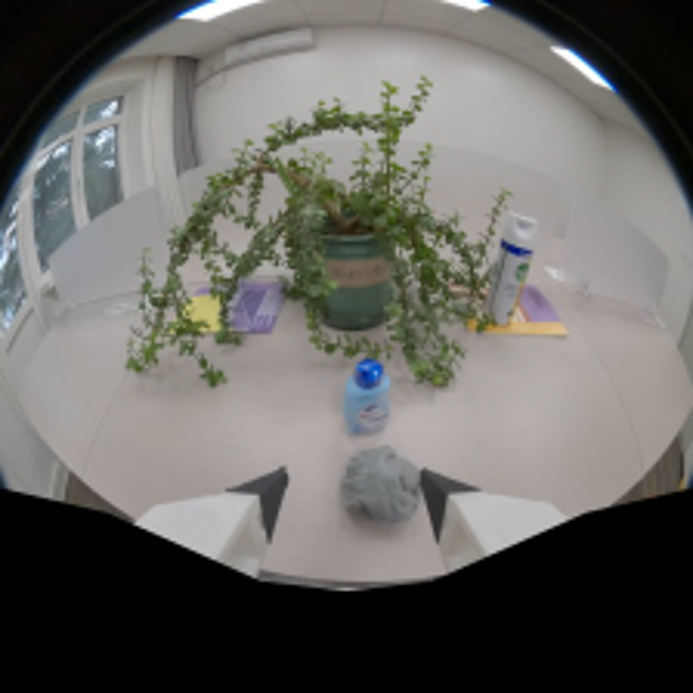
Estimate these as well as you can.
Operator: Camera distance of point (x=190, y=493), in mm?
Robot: Approx. 255 mm
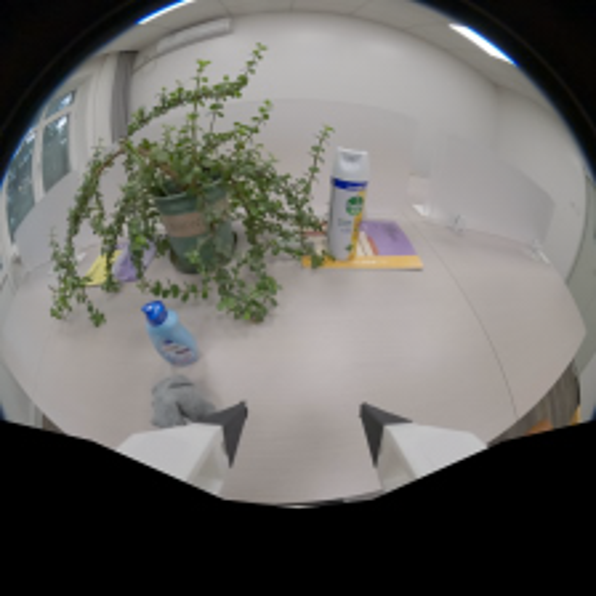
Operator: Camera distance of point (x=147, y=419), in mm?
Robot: Approx. 231 mm
